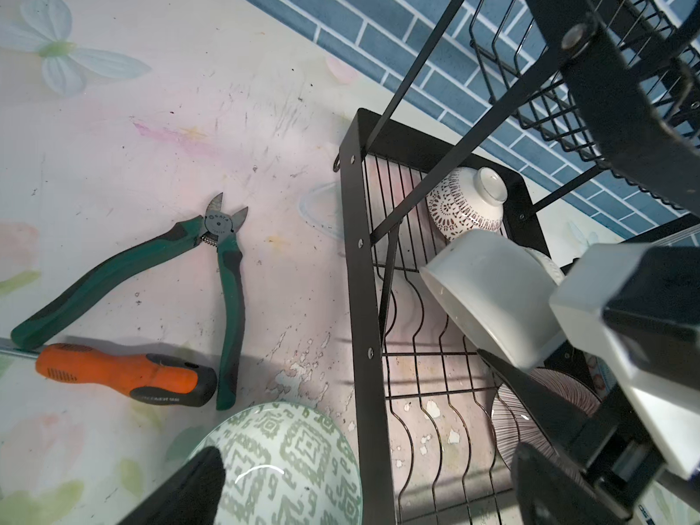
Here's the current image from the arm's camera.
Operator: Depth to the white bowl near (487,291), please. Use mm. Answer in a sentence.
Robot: The camera depth at the white bowl near (487,291) is 179 millimetres.
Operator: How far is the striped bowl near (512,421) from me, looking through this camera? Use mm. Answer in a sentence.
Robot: The camera is separated from the striped bowl near (512,421) by 306 millimetres.
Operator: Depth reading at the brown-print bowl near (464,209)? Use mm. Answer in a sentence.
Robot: From the viewpoint of this photo, the brown-print bowl near (464,209) is 361 millimetres away.
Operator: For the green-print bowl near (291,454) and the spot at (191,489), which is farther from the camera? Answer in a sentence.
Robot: When the green-print bowl near (291,454) and the spot at (191,489) are compared by camera distance, the farther is the green-print bowl near (291,454).
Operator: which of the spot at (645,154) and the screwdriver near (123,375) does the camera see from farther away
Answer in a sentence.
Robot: Depth comparison of the spot at (645,154) and the screwdriver near (123,375): the farther is the screwdriver near (123,375).
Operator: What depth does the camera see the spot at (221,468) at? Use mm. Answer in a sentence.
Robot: From the look of it, the spot at (221,468) is 89 millimetres from the camera.
